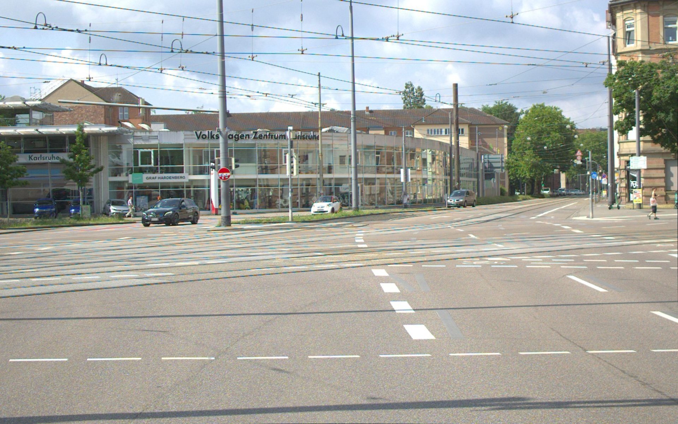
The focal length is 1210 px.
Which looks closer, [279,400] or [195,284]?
[279,400]

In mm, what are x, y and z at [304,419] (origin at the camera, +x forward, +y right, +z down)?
(8566, -230, 1489)

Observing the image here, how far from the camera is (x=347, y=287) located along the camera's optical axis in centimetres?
1990

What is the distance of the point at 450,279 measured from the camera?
21.4 meters

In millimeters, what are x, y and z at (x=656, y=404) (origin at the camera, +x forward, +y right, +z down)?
(9280, 2454, 1499)

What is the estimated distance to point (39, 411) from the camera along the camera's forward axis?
28.5ft

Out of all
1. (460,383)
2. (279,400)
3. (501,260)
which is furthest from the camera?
(501,260)

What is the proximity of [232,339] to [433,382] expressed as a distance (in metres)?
3.67

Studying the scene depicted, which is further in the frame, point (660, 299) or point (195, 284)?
point (195, 284)

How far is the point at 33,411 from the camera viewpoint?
28.5ft

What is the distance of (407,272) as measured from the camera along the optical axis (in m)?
22.8

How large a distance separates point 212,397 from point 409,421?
180cm

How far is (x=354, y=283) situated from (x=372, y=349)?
7.95 metres

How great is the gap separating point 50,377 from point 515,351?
4.73m

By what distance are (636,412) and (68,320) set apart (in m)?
8.35

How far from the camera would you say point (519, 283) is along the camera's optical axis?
67.5 ft

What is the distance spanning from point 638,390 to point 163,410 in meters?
3.88

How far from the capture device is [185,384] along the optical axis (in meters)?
10.1

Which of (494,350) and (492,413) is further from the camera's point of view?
(494,350)

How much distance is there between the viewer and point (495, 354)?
12169 mm

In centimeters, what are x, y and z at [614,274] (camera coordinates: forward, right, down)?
(2281, 523, 124)

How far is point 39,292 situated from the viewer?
18.8 meters

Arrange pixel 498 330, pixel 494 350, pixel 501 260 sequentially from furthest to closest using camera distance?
pixel 501 260 → pixel 498 330 → pixel 494 350
